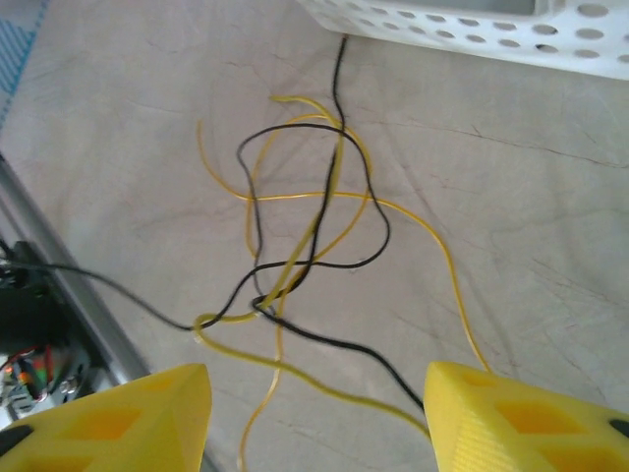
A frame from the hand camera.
1. Lining up with the white basket at x=568, y=34 — what's the left/right and up/down move for the gripper? In inches, please. Format: JSON Count left and down as positive.
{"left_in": -3.6, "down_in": -3.0}
2. Question for the scene: gripper goes 2 inches ahead in its facing direction — is the white basket at x=568, y=34 still beyond it? Format: JSON
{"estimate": true}
